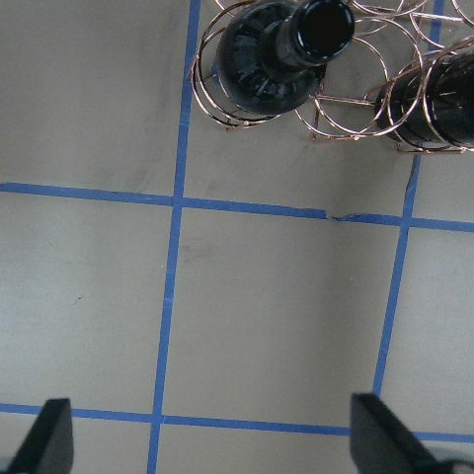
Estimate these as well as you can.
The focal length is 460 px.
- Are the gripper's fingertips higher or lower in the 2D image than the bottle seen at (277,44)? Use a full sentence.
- In the 2D image, the gripper's fingertips appear lower than the bottle seen at (277,44).
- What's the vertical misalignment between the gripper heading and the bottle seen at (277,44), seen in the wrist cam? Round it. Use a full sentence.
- In the gripper's frame, the bottle seen at (277,44) sits relative to its pointing line, up or down, at 15 centimetres up.
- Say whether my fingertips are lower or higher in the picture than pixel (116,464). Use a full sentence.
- In the picture, the fingertips appear higher than pixel (116,464).
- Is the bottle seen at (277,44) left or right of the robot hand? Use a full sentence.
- In the photo, the bottle seen at (277,44) is found to the right of the gripper.
